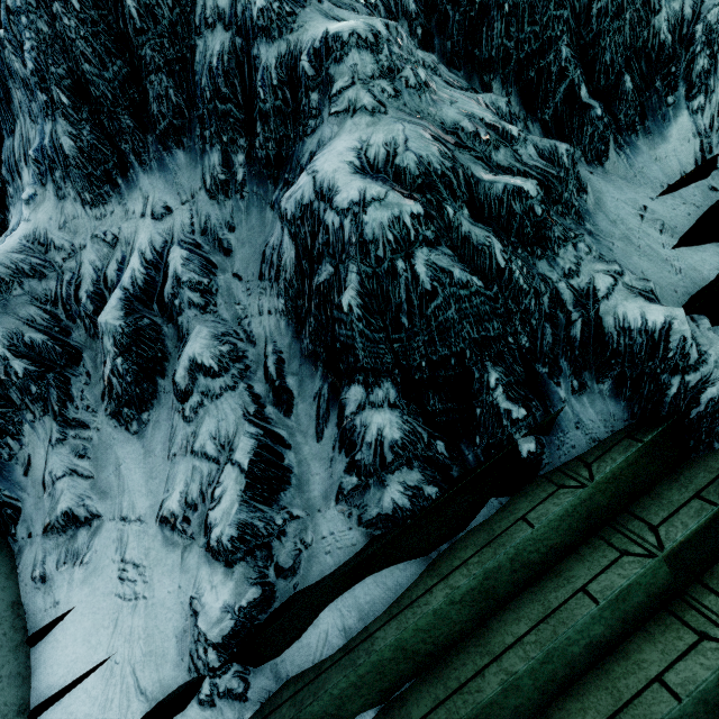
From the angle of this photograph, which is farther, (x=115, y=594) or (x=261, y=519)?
(x=115, y=594)

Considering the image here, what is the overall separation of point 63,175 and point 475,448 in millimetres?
1919

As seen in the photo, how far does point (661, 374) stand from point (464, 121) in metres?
1.00

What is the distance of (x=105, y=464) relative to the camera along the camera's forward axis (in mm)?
1335

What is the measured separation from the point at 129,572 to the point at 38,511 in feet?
1.55

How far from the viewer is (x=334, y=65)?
3.68 ft

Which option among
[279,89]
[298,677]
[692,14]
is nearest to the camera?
[298,677]

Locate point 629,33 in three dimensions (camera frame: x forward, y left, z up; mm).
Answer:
(1450, -1090, 1317)

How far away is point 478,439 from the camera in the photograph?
114 cm

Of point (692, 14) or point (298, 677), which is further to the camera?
point (692, 14)

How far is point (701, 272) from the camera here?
1.32 m

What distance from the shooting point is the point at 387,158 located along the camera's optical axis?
1.01 m

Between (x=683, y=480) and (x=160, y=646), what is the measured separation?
1669 millimetres

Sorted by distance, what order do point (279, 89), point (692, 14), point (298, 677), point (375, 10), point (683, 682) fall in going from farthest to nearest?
1. point (692, 14)
2. point (375, 10)
3. point (279, 89)
4. point (298, 677)
5. point (683, 682)

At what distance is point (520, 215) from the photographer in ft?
3.65

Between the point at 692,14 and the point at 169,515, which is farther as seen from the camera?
the point at 692,14

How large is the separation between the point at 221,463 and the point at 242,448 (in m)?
0.10

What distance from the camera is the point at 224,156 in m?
1.38

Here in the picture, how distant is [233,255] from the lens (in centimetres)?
139

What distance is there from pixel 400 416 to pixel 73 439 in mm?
1247

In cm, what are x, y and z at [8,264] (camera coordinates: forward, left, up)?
(142, 139, 38)

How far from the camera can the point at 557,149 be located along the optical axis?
1.31m

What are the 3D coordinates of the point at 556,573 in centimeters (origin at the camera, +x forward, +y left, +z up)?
(104, -57, -62)
